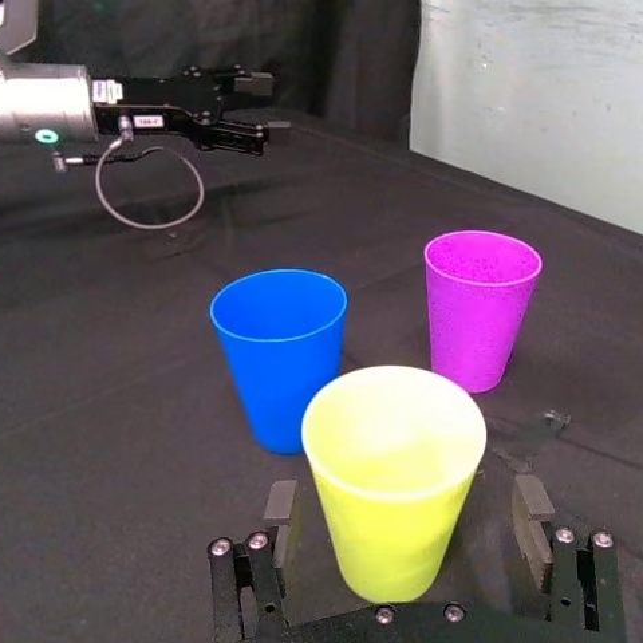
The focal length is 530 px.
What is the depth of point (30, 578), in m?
0.22
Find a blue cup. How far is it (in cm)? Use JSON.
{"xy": [276, 318], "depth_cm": 28.5}
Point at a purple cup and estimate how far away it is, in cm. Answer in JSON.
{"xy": [466, 291], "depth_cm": 26.8}
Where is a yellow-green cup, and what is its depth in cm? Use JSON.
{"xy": [391, 434], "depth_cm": 21.2}
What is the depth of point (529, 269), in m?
0.30
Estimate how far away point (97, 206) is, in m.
0.55
